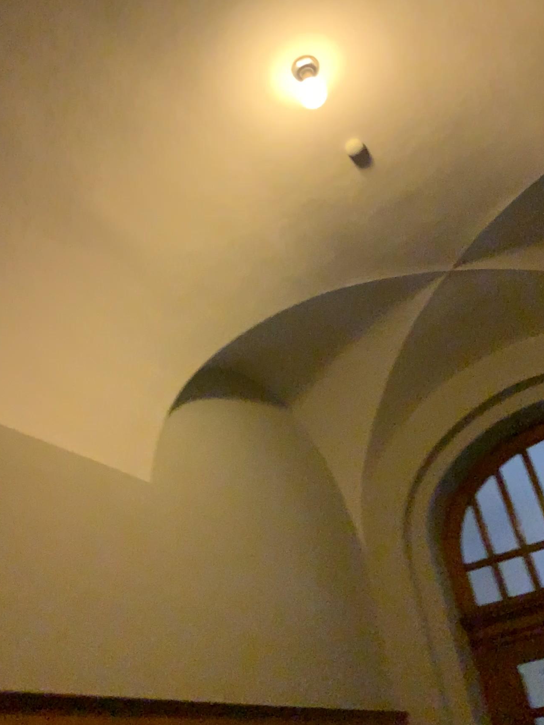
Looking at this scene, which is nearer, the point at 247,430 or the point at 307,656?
the point at 307,656

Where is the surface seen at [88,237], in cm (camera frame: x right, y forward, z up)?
(-92, 342, 63)

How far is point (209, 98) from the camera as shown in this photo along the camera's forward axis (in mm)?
3318

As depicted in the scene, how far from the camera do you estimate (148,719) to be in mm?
2981

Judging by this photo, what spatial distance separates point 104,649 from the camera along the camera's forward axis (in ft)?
9.71

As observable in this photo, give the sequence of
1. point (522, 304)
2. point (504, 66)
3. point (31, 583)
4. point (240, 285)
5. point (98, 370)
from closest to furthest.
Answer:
point (31, 583), point (504, 66), point (98, 370), point (240, 285), point (522, 304)

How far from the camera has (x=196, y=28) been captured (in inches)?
121

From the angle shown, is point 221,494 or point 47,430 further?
point 221,494

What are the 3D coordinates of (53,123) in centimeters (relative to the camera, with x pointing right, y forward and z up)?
(-99, 307, 108)

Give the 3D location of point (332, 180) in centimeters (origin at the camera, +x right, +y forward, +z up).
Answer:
(35, 390, 104)

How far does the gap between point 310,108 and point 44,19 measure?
4.36 ft

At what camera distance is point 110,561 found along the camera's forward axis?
3.22 m

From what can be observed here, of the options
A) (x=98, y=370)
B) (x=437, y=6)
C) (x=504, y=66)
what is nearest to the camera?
(x=437, y=6)

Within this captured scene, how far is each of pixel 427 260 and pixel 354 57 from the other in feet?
5.43

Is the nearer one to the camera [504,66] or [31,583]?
[31,583]

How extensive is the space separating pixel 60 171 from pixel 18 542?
1.68 meters

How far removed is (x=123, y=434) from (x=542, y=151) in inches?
108

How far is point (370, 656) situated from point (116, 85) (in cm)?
414

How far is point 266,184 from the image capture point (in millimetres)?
3789

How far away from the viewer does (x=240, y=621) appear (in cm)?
391

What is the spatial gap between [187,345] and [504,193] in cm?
210

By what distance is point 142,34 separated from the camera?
301cm

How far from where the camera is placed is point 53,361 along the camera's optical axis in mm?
3348
